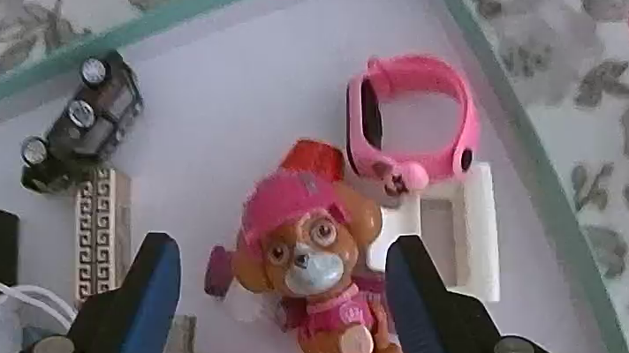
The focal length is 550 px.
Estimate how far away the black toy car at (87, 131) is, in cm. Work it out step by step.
Real size ≈ 2.8 cm
Opposite edges: (62, 112), (113, 150)
Size in pixels = √((113 - 62)² + (150 - 112)²) = 64 px
Distance from the camera = focal length × real size / size in pixels = 550 × 2.8 / 64 = 24.1 cm
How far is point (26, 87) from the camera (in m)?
0.254
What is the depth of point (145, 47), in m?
0.257
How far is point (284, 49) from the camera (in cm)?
25.2
